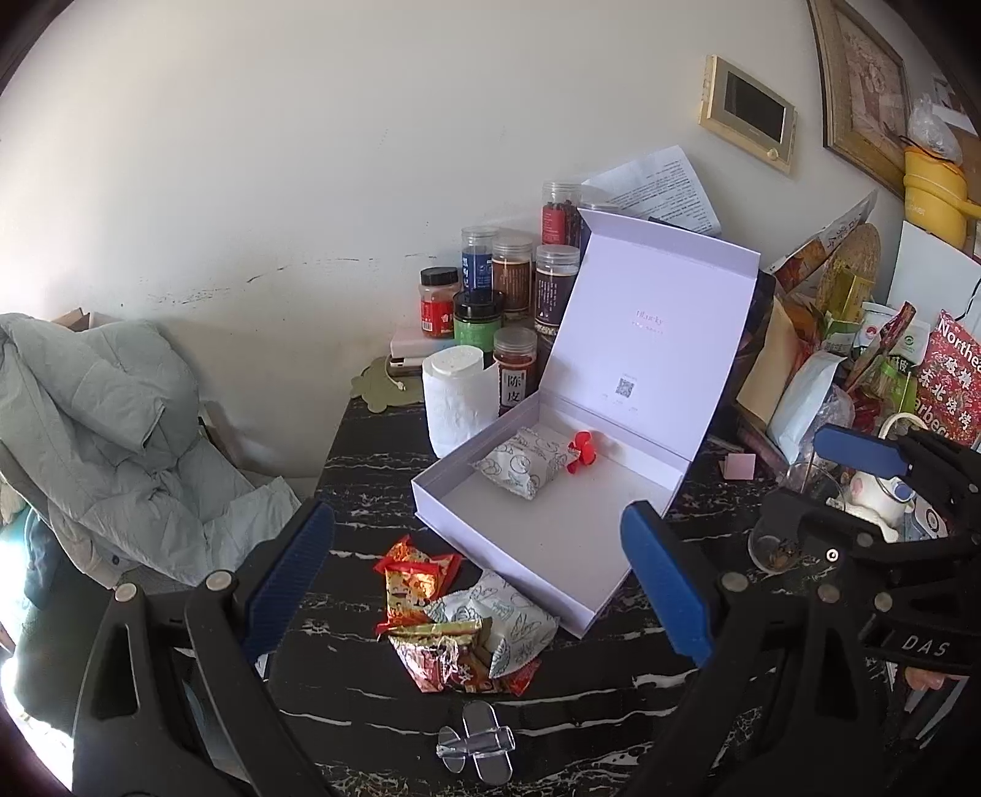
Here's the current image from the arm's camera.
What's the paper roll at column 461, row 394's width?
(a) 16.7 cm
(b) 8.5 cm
b
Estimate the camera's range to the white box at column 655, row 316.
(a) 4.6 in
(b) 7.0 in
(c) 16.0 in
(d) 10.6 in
c
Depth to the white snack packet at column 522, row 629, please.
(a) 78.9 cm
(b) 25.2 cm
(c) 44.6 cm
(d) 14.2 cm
b
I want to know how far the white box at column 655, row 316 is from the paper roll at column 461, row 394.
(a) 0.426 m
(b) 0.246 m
b
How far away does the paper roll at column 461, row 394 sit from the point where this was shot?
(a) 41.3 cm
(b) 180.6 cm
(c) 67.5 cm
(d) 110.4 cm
a
